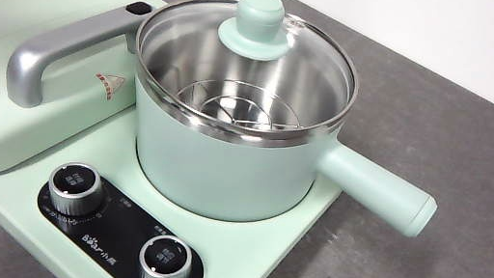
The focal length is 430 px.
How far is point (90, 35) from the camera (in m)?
0.32
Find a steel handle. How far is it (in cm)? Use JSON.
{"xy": [56, 44], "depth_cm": 30.4}
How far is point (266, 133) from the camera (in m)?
0.26
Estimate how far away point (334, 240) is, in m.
0.40
